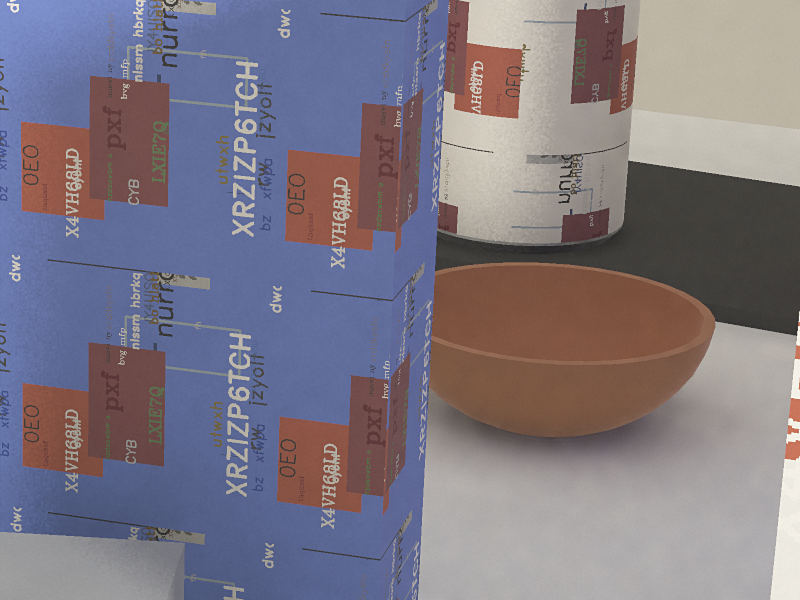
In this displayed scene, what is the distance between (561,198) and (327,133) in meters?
0.352

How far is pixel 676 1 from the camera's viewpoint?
304.4cm

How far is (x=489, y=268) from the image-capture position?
0.689m

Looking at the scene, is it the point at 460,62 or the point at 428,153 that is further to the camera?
the point at 460,62

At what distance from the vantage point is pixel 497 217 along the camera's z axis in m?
0.783

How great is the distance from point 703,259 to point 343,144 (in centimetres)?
37.5

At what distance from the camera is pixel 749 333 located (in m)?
0.737

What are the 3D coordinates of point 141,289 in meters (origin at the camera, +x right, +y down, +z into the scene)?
(-0.050, -0.002, 0.455)

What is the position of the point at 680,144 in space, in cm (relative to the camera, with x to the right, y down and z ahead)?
(11.7, -6.5, 97.2)

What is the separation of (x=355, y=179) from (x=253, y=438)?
5.8 centimetres

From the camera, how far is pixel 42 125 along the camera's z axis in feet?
1.476

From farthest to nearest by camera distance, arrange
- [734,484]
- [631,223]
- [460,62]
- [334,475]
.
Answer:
[631,223], [460,62], [734,484], [334,475]

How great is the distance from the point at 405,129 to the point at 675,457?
22.1cm

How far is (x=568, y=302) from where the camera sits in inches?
27.24

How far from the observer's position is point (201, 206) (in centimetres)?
44.7

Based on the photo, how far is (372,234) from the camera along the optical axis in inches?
17.32

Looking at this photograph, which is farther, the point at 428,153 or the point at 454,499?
the point at 454,499
